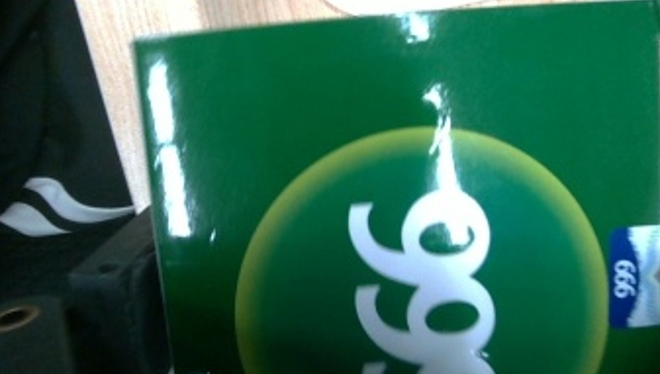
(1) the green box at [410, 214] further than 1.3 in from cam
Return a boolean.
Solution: True
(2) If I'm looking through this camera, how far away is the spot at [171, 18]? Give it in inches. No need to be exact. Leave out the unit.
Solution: 5
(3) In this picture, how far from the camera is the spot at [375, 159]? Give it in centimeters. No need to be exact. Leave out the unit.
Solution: 6
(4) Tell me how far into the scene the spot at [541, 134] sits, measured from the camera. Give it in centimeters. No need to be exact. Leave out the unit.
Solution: 6
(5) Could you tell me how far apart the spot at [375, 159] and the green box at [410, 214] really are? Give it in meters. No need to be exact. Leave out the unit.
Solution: 0.01
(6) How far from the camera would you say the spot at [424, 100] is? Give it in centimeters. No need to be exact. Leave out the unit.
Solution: 6
